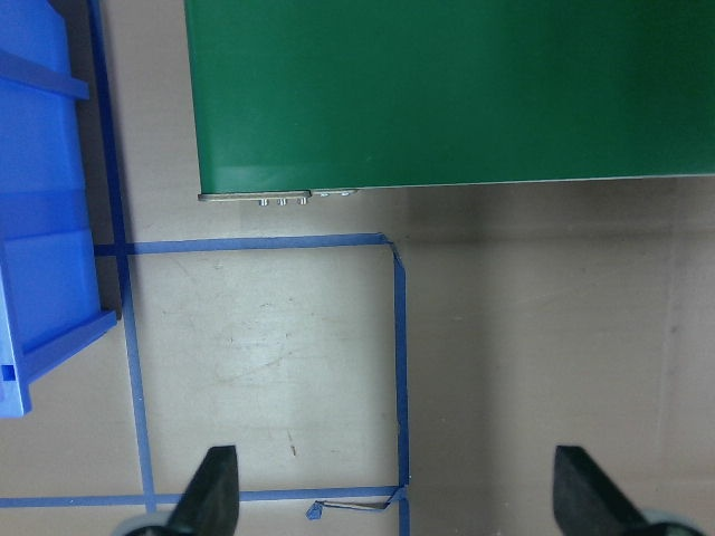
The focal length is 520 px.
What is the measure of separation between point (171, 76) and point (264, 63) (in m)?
0.110

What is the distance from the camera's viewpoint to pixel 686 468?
1.597 ft

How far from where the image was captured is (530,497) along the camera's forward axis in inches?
19.31

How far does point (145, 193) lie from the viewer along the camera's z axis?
1.440 feet

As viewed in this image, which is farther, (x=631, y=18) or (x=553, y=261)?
(x=553, y=261)

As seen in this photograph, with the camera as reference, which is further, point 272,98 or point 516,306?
point 516,306

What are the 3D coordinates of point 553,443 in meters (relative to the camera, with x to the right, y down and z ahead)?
(0.179, 0.162, 0.481)

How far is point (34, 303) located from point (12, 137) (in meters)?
0.112

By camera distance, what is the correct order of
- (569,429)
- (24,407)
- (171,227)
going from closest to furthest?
(24,407), (171,227), (569,429)

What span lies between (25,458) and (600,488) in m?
0.529

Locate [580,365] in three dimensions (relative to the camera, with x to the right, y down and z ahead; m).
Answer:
(0.199, 0.086, 0.468)

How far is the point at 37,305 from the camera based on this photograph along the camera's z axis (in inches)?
14.20

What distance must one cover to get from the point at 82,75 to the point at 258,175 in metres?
0.187

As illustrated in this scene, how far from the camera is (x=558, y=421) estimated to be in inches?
18.80

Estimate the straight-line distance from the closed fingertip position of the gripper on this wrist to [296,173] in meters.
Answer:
0.250

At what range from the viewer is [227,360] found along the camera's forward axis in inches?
18.29

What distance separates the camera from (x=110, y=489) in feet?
1.593

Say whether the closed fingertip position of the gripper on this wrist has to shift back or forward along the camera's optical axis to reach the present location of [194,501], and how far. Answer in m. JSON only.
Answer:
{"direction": "back", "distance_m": 0.046}

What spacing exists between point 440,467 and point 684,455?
22.9 cm

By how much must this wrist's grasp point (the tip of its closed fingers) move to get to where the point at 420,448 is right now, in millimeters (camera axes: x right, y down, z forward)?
(43, 108, 321)

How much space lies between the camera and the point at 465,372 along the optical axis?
46.9cm

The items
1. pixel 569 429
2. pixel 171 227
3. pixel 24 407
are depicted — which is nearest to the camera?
pixel 24 407

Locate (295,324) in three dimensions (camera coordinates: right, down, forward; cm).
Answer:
(-5.8, 4.8, 46.0)

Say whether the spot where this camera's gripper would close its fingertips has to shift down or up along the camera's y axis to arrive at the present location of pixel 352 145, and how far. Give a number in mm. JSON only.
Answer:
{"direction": "up", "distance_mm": 145}

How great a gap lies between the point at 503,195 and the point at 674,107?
5.37 inches

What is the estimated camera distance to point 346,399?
0.472 metres
